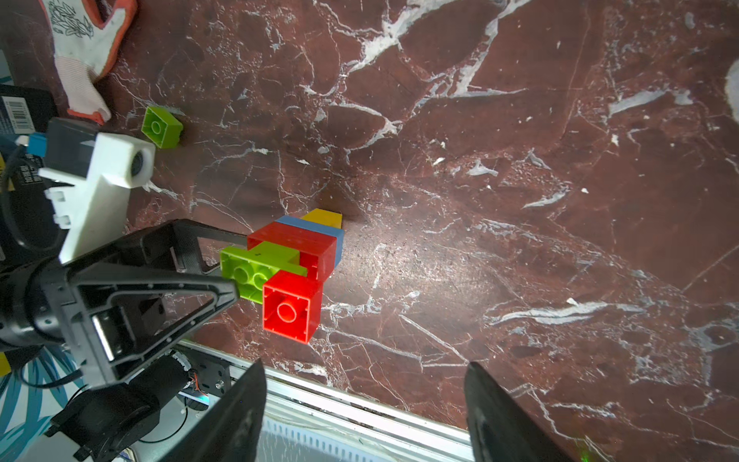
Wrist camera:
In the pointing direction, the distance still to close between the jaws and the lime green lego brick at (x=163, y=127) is 0.254 meters.
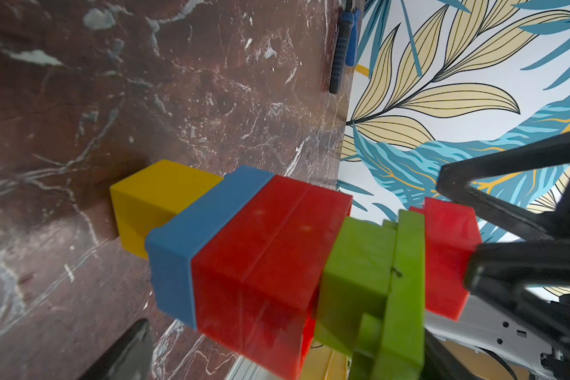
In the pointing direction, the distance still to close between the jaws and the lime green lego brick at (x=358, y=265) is 0.005 meters.
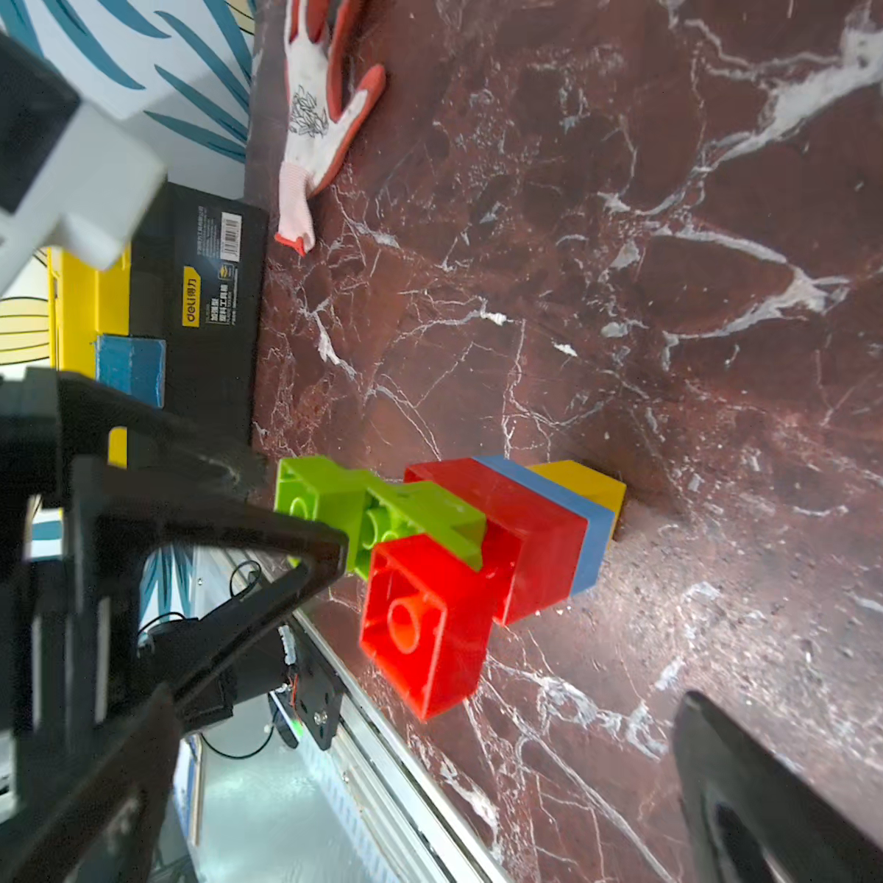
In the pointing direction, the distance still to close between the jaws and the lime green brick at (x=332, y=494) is 0.079 meters.
